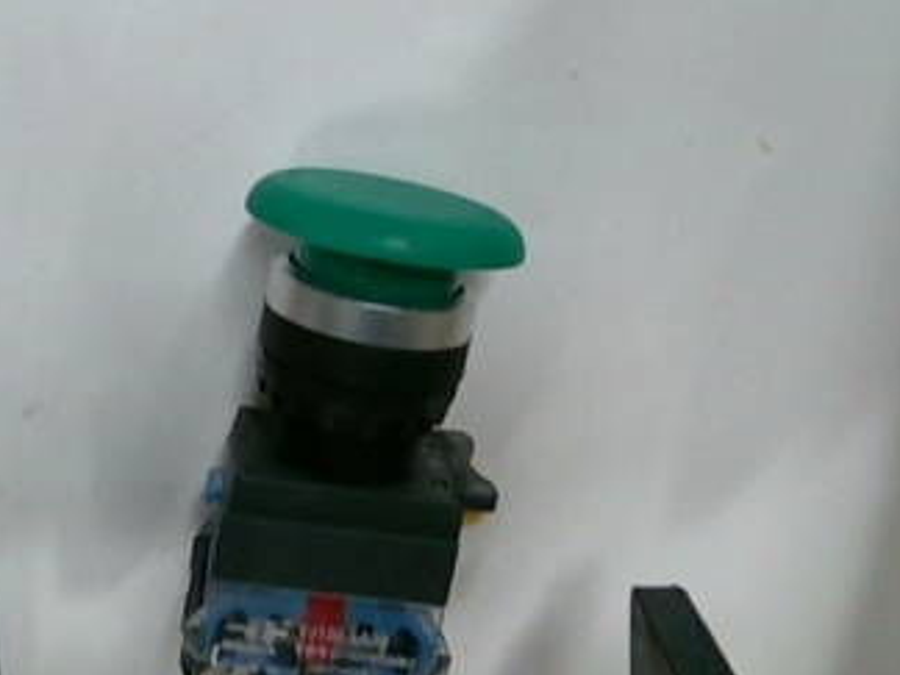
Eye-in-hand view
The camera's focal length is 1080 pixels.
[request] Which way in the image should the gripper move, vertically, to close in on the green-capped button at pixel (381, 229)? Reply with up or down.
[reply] Up
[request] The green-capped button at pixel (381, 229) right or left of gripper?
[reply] Right
